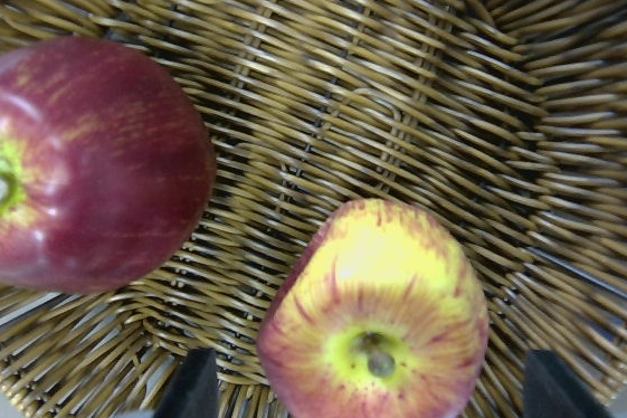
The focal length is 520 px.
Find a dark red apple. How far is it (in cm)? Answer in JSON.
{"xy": [74, 162], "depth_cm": 12.5}
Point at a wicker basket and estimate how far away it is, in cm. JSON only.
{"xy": [404, 74], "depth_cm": 19.7}
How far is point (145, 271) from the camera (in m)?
0.160
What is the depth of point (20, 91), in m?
0.123
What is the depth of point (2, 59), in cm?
13.1
